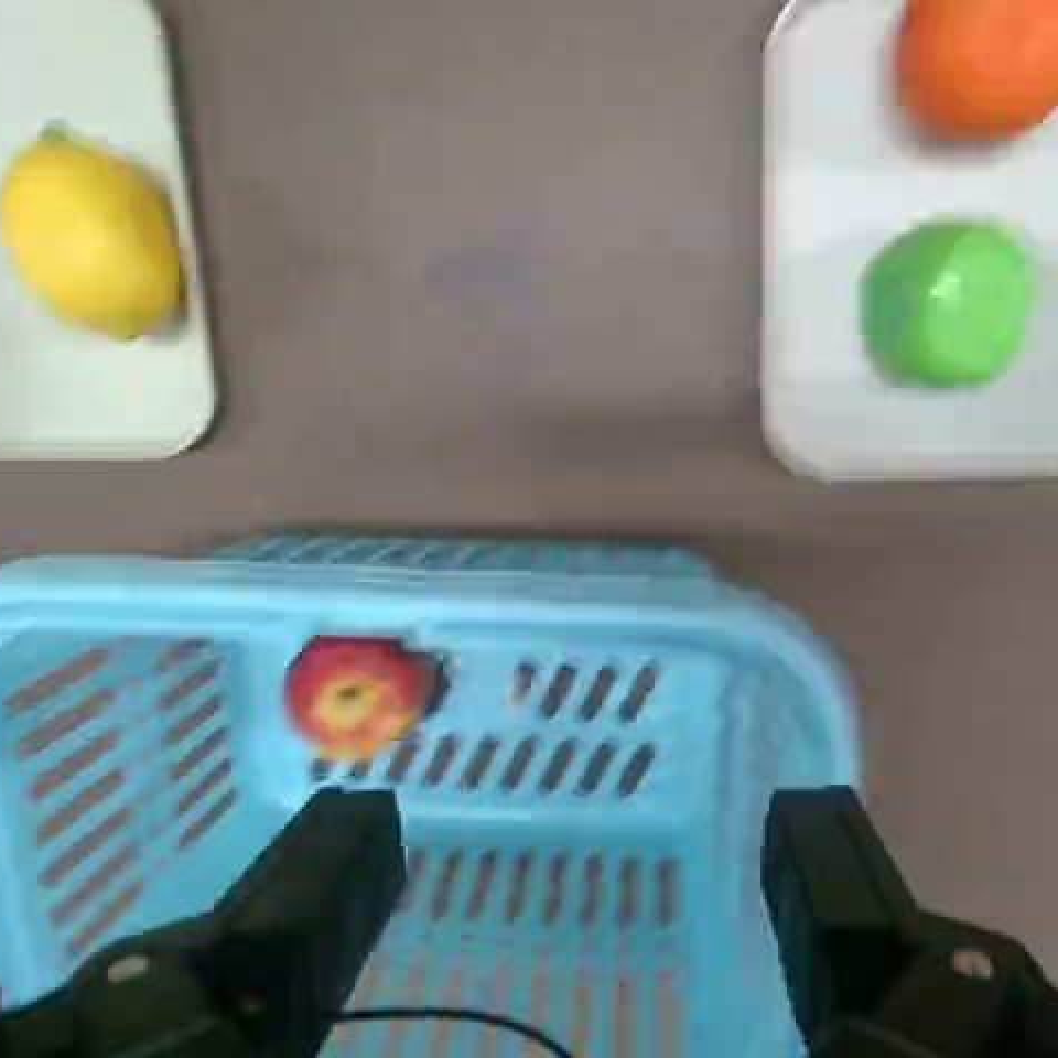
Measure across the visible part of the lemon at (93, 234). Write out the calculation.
Actual span: about 7.4 cm
Edge pixels: (61, 316), (124, 158)
Span in pixels = sqrt((124 - 61)^2 + (316 - 158)^2) = 170 px
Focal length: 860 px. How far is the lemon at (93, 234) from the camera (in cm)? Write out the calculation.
Depth = focal length * actual span / span in pixels = 860 * 7.4 / 170 = 37.4 cm
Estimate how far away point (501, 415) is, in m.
0.424
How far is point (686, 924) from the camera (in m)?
0.415
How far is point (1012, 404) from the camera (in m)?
0.415
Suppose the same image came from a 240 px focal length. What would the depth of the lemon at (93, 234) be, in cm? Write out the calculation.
Depth = focal length * actual span / span in pixels = 240 * 7.4 / 170 = 10.4 cm
